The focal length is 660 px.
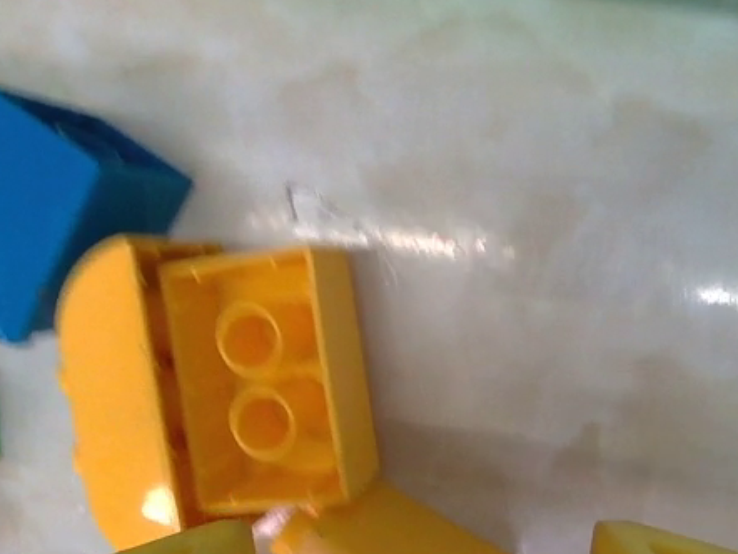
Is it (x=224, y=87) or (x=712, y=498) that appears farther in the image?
(x=224, y=87)

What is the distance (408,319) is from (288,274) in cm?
2.9

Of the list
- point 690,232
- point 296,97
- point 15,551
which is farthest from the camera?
point 15,551

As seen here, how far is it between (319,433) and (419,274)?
38 mm

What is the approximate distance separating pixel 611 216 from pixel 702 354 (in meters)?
0.032

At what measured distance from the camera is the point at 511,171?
0.130m

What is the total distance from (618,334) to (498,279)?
26 mm

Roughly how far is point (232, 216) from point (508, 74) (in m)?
0.066

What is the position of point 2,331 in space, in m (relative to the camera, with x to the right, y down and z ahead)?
(-0.071, 0.011, 0.131)

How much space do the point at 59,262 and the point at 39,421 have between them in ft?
0.199

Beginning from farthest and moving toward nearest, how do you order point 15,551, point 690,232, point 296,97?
point 15,551, point 296,97, point 690,232

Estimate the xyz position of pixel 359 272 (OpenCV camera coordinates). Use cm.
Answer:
(-0.2, -0.1, 14.0)

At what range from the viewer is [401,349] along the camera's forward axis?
13.8 centimetres

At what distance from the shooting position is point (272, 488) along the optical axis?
0.126 metres

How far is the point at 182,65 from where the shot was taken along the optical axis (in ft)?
0.496

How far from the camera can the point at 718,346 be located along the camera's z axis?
119 millimetres

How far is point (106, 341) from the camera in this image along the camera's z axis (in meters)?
0.123

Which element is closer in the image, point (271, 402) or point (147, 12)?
point (271, 402)

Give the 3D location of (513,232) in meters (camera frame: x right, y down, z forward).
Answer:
(0.029, -0.009, 0.130)

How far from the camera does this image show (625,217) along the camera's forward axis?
0.124 m

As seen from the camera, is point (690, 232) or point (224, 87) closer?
point (690, 232)

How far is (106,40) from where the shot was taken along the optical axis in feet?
0.514

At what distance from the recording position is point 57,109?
0.146 m
